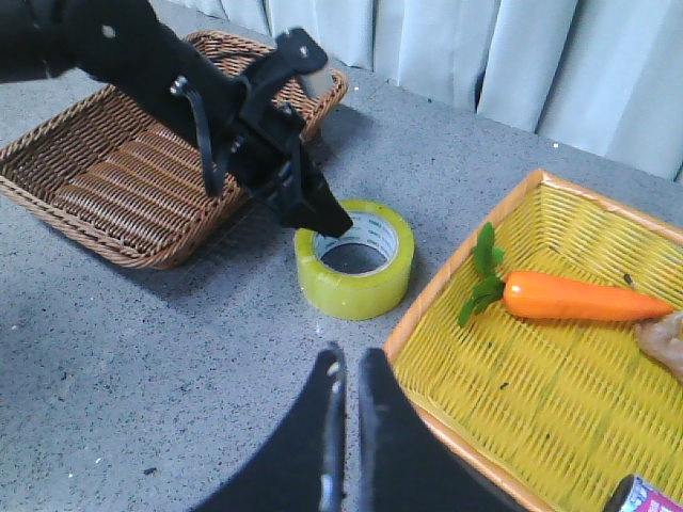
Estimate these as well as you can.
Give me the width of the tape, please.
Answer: about 0.104 m
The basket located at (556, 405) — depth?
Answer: about 0.420 m
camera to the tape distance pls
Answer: about 0.457 m
